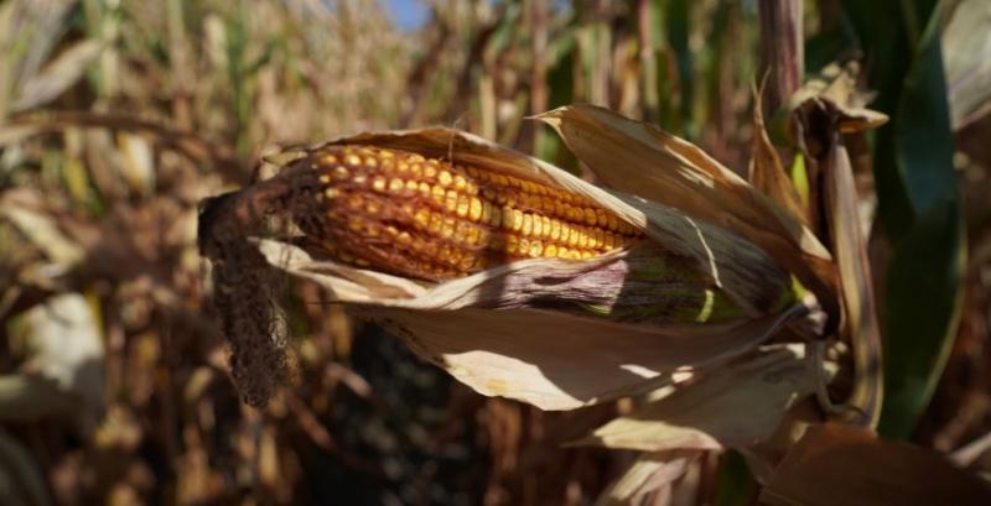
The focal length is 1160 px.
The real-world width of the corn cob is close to 3.7 cm.
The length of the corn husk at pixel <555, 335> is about 19.4 cm.
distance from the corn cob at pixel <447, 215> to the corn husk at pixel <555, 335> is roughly 7.9 cm
